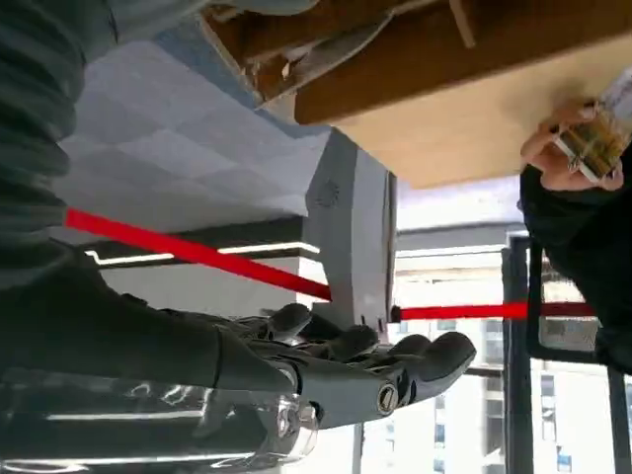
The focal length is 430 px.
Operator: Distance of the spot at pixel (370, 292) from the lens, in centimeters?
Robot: 139.8 cm
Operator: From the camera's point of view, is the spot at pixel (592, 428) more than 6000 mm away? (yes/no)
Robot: No
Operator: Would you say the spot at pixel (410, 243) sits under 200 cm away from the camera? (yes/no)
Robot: No
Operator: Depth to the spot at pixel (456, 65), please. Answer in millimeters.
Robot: 173 mm
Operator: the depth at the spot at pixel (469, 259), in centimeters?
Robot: 369.2 cm
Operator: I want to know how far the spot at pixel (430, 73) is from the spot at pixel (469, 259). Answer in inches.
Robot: 148.1 in
